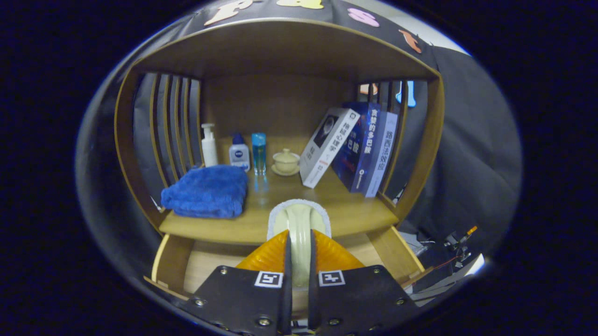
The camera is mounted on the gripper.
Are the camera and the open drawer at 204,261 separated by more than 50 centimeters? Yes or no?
no

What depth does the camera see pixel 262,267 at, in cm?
around 7.7 centimeters

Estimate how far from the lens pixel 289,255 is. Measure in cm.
around 9.6 centimeters

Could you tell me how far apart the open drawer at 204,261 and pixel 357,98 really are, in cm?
around 73.4 centimeters

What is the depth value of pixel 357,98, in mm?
around 456 millimeters

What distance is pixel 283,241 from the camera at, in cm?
around 11.8 centimeters

